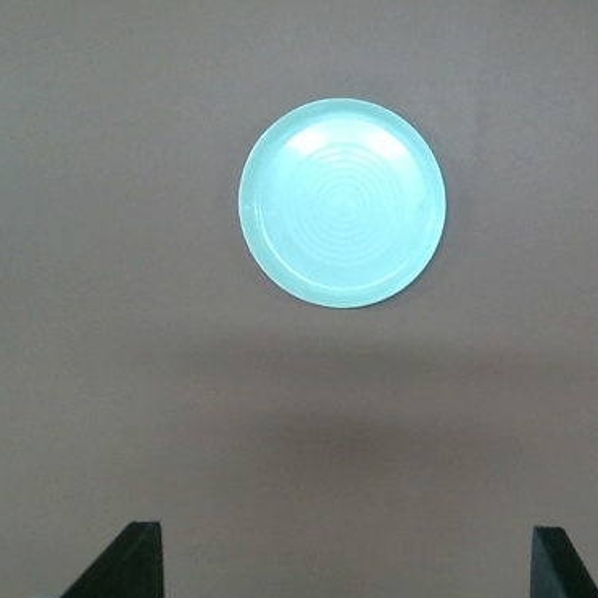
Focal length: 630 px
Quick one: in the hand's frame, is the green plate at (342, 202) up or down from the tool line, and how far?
up: 119 millimeters
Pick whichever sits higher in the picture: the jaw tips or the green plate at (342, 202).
the green plate at (342, 202)
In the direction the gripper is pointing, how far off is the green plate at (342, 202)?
422 millimeters
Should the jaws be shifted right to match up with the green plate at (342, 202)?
no
